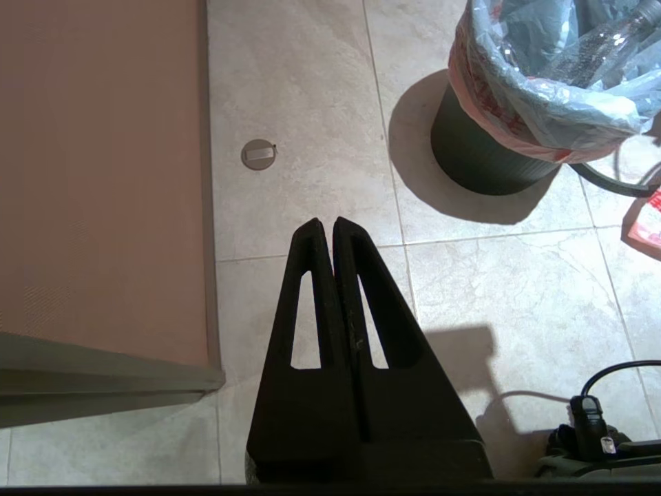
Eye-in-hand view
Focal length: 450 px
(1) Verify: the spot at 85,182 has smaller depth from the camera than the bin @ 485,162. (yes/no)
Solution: yes
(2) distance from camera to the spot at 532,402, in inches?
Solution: 26.3 inches
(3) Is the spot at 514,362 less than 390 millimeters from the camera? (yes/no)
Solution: no
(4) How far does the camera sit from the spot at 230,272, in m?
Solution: 0.690 meters
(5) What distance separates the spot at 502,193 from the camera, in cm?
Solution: 76.7 centimeters
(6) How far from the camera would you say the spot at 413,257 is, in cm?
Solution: 72.8 centimeters
